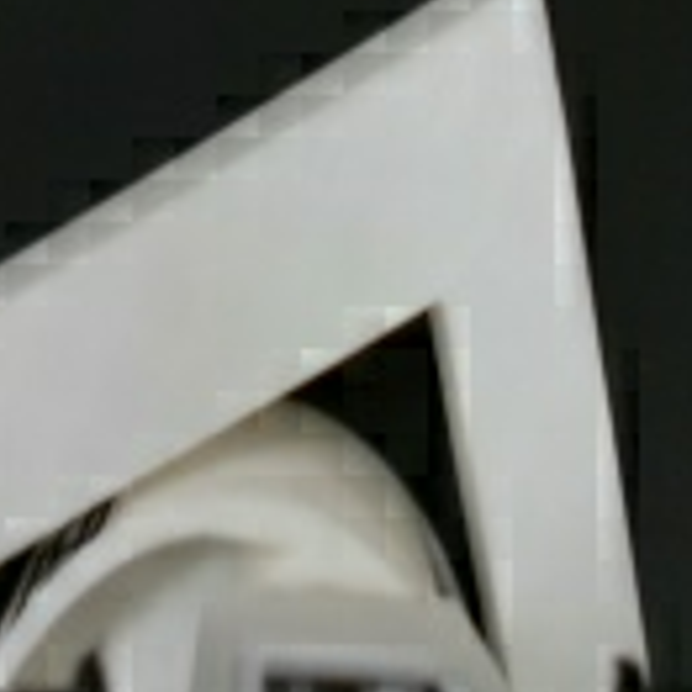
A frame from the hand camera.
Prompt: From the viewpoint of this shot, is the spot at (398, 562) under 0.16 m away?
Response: Yes

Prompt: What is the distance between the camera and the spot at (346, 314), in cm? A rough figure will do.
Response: 12 cm

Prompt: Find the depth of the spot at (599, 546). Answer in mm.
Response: 128 mm

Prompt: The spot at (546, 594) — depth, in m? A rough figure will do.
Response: 0.13 m

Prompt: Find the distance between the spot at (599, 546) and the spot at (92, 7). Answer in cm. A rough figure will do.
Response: 10 cm

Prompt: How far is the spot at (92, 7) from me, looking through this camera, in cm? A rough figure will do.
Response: 14 cm

